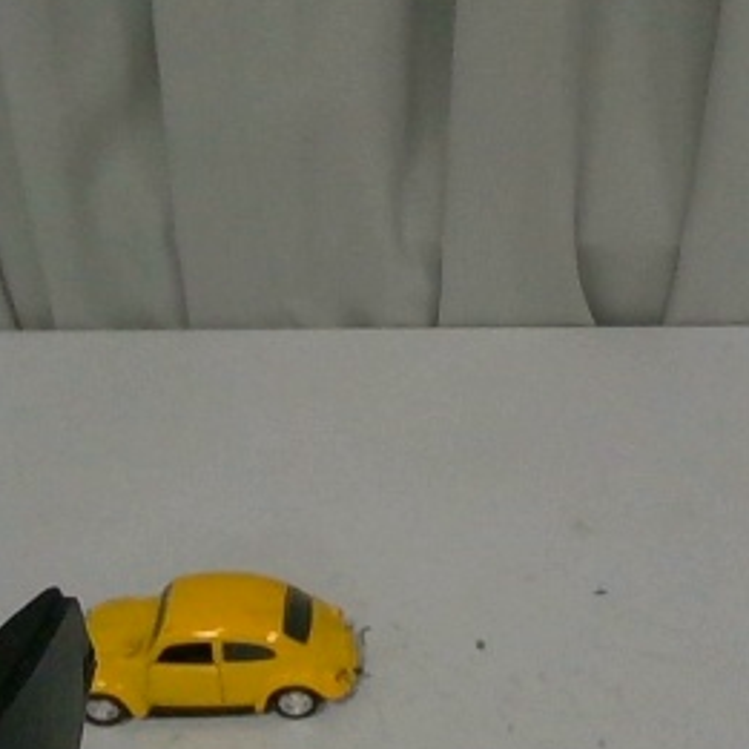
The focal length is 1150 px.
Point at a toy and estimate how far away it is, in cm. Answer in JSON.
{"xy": [222, 647], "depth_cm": 37.9}
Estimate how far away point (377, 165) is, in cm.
57.2
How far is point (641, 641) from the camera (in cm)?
44.7
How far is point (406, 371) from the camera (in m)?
0.645
